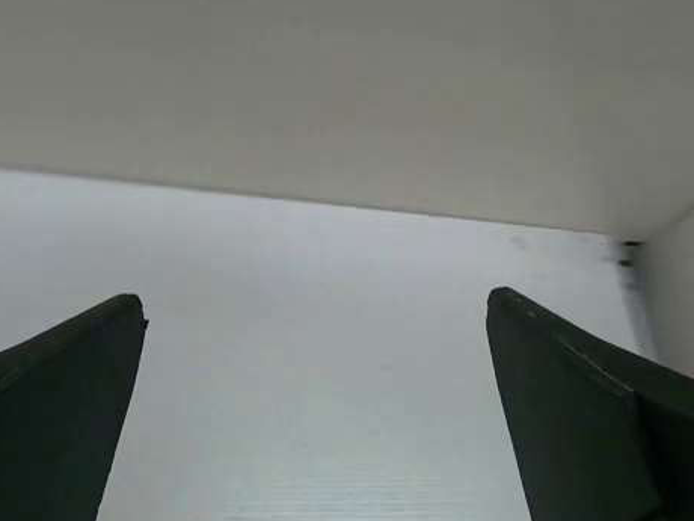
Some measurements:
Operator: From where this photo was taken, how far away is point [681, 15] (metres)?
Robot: 0.429 m
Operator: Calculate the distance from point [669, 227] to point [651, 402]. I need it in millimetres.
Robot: 629 mm
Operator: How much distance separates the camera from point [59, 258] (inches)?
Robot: 20.7 in
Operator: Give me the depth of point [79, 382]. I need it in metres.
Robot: 0.113 m
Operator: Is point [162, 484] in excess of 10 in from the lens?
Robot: Yes
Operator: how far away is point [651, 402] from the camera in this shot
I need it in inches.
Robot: 3.1 in
